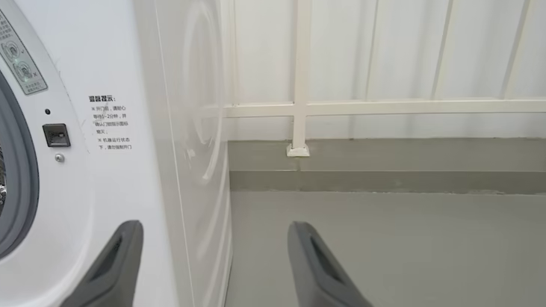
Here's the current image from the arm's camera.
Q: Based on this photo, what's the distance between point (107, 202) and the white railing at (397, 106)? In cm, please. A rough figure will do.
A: 94 cm
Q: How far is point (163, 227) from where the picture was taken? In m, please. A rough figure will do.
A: 0.31 m
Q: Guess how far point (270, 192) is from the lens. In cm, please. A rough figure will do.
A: 107 cm
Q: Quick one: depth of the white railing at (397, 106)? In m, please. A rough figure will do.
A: 1.09 m
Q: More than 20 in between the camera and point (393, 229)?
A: yes
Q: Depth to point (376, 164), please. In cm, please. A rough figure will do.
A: 114 cm
